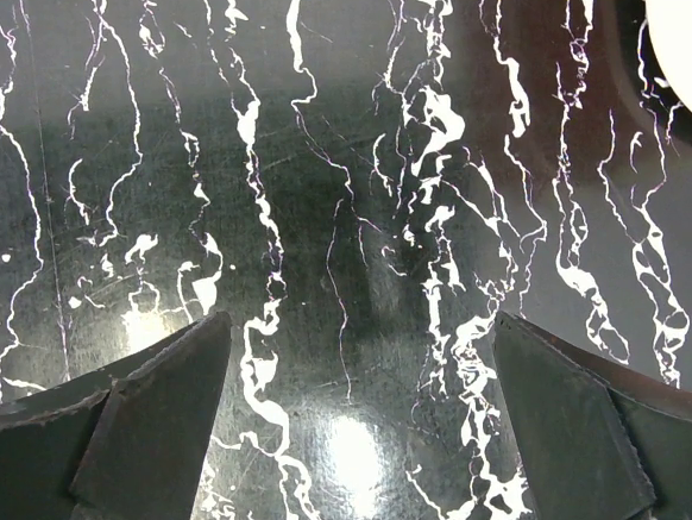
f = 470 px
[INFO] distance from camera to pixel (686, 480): 2.3 inches
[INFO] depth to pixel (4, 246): 11.4 inches
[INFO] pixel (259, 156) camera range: 11.7 inches
